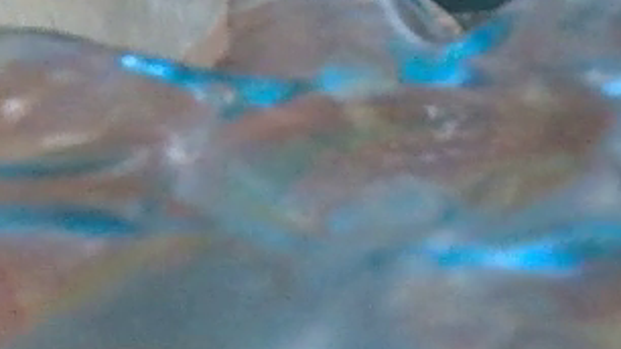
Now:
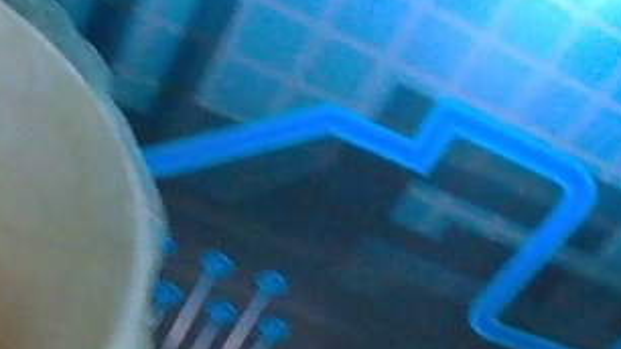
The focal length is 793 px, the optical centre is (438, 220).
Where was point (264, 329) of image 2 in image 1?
out of view
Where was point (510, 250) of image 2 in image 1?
out of view
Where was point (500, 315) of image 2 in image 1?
out of view
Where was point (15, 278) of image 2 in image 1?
out of view
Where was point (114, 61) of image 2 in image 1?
out of view
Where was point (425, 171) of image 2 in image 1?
out of view
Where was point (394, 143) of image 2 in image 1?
out of view
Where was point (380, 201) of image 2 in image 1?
out of view
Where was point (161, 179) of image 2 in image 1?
out of view
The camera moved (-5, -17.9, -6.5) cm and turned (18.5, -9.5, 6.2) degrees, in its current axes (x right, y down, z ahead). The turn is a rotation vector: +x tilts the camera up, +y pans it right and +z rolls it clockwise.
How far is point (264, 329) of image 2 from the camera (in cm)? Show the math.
In image 1: out of view, so can't triangulate
Estimated depth ≈ 53.3 cm
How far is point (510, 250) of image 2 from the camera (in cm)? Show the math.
In image 1: out of view, so can't triangulate
Estimated depth ≈ 50.1 cm
